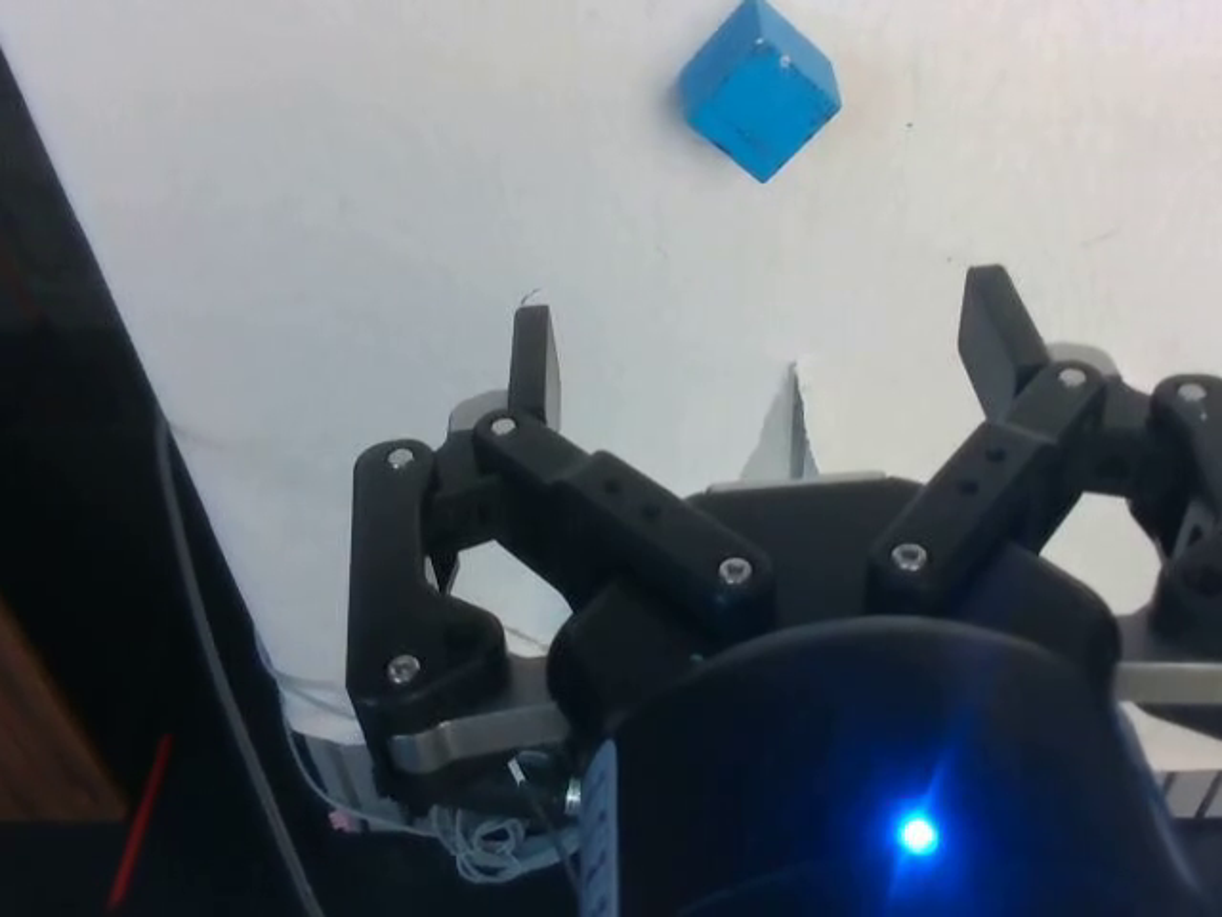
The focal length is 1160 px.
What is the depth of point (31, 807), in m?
1.108
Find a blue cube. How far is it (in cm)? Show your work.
Location: (757, 90)
Endpoints: (707, 43), (809, 138)
Size in pixels = √((809 - 707)² + (138 - 43)²) = 139 px
Actual size ≈ 6.5 cm
Depth = focal length · actual size / size in pixels = 1160 · 6.5 / 139 = 54.2 cm
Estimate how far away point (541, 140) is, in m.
0.572
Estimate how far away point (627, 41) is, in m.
0.537
